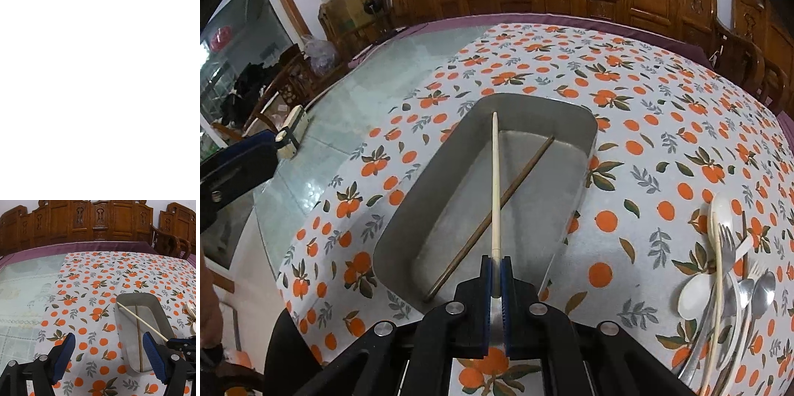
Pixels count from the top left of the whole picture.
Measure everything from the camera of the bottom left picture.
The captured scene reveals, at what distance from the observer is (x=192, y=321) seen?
0.298 meters

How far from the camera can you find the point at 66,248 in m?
1.033

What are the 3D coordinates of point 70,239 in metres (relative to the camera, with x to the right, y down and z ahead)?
(-0.322, -0.650, 1.178)

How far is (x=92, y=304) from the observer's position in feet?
1.193

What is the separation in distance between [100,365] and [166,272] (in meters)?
0.519

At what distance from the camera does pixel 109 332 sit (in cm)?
29.1

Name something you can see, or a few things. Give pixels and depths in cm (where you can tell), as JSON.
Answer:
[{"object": "glass-topped table", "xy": [10, 296]}, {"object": "cloth", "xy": [90, 292], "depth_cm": 40.2}]

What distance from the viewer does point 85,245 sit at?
1055 mm

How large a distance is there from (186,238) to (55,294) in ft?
5.473

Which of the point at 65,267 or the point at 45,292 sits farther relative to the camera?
the point at 65,267

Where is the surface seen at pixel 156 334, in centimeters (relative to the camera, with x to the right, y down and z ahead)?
(15.4, 9.6, 27.6)

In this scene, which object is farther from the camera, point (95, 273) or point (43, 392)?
point (95, 273)

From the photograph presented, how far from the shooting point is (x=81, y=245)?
3.482ft

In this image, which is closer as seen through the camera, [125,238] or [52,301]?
[52,301]

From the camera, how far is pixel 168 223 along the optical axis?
1.028 m

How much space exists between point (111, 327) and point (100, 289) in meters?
0.156

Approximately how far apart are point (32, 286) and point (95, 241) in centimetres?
91.8

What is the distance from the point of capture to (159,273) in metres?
0.499
